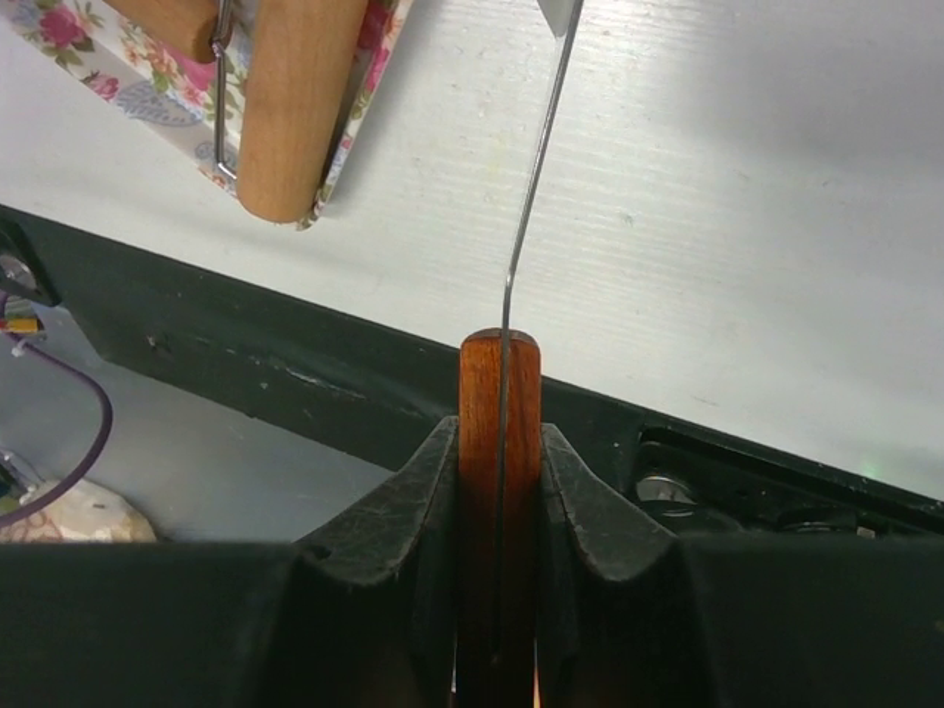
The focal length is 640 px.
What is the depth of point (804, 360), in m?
0.238
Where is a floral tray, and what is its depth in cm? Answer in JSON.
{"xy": [143, 77], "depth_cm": 27.1}
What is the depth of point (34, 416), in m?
0.685
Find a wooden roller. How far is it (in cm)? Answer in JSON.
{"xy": [313, 36], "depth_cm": 19.1}
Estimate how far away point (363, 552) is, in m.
0.074
